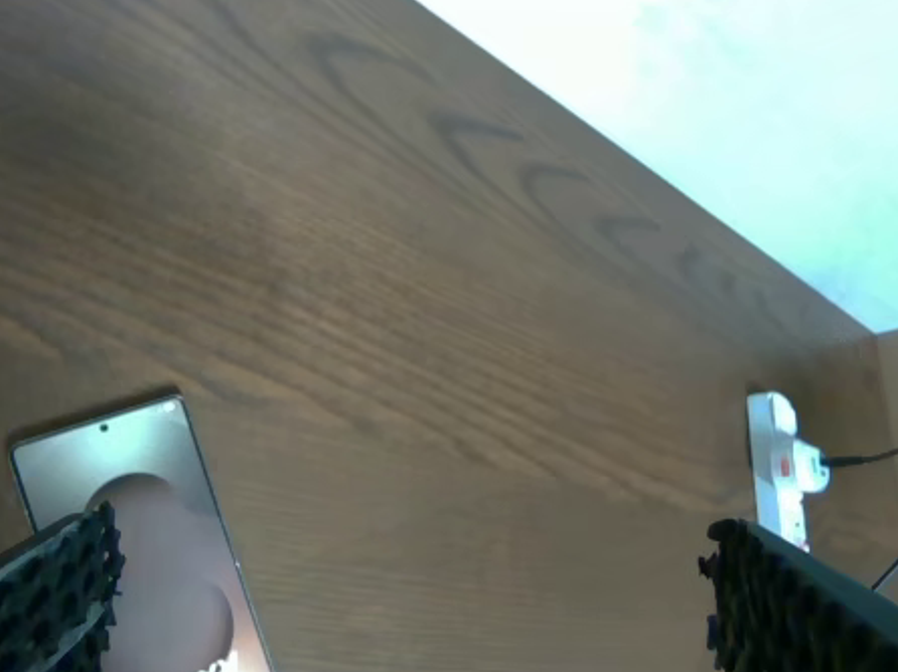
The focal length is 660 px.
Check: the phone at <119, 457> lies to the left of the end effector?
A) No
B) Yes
B) Yes
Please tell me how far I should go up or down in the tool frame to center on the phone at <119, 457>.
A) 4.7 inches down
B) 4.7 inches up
A) 4.7 inches down
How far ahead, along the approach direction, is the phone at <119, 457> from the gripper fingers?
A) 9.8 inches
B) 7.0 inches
B) 7.0 inches
